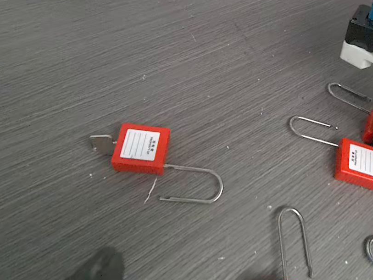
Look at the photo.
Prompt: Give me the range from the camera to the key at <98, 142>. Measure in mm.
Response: The depth is 322 mm.

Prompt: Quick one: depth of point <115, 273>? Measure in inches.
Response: 4 in.

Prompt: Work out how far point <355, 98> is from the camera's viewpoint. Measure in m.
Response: Close to 0.35 m.

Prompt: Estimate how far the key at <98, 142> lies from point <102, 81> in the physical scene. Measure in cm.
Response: I'd say 8 cm.

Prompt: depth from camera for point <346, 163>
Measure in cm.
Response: Depth: 30 cm.

